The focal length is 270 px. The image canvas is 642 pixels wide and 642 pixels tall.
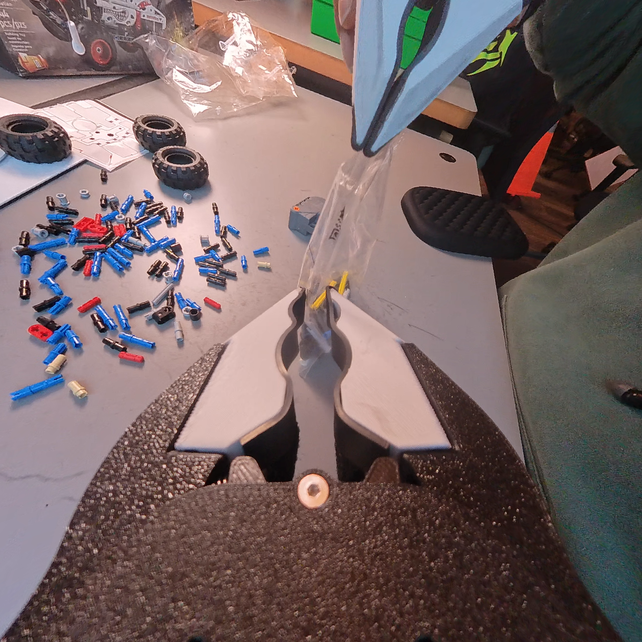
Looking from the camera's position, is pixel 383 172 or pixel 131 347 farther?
pixel 131 347

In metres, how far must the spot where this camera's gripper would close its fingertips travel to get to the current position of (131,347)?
0.15

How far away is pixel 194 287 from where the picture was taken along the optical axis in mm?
236

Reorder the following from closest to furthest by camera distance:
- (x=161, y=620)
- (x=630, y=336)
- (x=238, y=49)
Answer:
(x=161, y=620) → (x=630, y=336) → (x=238, y=49)

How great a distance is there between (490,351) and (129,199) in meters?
0.39

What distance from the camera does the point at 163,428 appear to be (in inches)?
2.65

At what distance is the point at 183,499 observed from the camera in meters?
0.05

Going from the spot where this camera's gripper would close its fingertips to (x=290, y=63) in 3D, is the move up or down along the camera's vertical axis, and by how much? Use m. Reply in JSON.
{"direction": "up", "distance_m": 0.517}

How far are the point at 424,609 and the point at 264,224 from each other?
0.31m

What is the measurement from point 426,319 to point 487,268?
146 millimetres

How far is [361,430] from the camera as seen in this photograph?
6.8 cm

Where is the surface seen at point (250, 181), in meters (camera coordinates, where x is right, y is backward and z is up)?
(-0.090, -0.345, 0.179)

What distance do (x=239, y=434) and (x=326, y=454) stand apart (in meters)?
0.14

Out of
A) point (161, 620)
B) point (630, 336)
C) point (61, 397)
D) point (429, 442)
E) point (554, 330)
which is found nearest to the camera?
point (161, 620)

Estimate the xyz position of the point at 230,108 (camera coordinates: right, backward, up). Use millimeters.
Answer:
(-142, -421, 332)

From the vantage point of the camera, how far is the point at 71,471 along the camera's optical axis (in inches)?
5.90

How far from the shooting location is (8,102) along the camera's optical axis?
31.6cm

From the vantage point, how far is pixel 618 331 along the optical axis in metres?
0.20

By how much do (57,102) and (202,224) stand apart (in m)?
0.29

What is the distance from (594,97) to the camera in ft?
0.86

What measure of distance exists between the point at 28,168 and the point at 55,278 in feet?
0.50

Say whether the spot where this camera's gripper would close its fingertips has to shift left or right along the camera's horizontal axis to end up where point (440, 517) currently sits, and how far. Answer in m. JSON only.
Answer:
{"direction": "right", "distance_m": 0.021}

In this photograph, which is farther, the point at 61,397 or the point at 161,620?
the point at 61,397

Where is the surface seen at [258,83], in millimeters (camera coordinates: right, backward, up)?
(-105, -453, 399)

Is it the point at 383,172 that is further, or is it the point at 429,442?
the point at 383,172

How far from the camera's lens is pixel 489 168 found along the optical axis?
3.507ft

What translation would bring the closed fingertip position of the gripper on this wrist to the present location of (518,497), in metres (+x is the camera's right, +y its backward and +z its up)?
(0.040, 0.097, -0.051)
